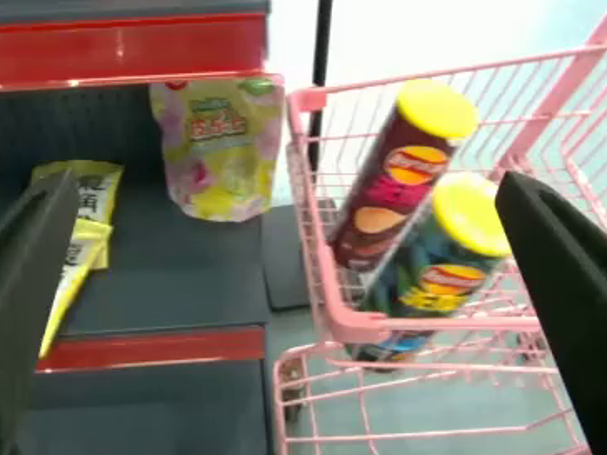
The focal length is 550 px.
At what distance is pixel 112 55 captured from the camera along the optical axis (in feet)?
1.11

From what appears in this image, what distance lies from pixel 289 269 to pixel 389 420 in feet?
1.25

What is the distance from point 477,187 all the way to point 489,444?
88.6cm

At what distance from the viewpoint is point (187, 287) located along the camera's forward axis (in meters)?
0.69

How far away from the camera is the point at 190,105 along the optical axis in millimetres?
682

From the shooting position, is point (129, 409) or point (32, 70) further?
point (129, 409)

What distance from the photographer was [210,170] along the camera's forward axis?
0.71 m

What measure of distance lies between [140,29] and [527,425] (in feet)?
3.61

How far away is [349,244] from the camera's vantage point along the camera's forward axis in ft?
1.90

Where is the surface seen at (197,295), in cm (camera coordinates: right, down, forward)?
(-13.4, 8.7, 68.7)

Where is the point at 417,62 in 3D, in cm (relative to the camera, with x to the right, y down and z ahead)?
(39.3, -57.5, 194.5)

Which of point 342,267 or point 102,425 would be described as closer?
point 342,267

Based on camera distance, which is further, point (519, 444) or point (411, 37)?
point (411, 37)

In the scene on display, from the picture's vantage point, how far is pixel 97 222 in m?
0.72

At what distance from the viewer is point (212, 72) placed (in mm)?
352

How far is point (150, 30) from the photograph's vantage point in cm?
33.5

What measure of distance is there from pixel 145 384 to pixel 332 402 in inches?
14.77

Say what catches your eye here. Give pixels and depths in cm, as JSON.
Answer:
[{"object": "purple can", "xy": [396, 180], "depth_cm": 51.3}]
